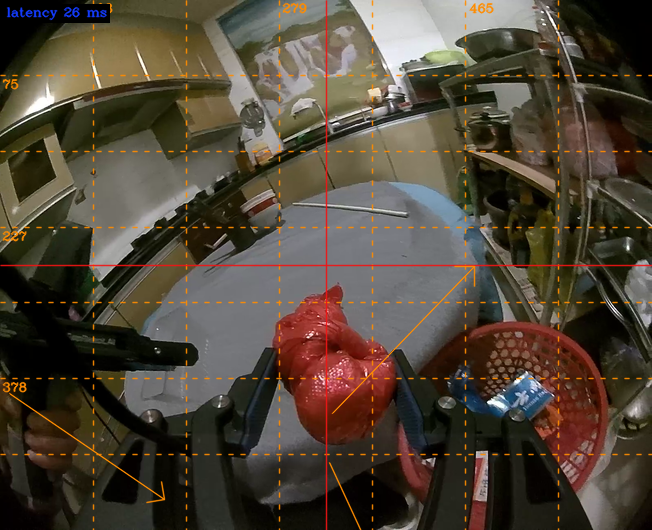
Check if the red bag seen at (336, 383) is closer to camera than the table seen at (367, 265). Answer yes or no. yes
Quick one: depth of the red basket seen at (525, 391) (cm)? 20.7
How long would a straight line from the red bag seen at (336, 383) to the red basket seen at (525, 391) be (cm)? 27.0
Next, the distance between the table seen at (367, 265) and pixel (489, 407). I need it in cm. 26.7
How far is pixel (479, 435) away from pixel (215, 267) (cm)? 76.4
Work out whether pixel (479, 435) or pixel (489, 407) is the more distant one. pixel (489, 407)
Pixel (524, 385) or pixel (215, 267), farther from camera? pixel (215, 267)
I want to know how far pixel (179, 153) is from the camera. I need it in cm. 149.2
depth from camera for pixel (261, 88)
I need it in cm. 167.2
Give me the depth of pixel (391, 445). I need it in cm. 21.8
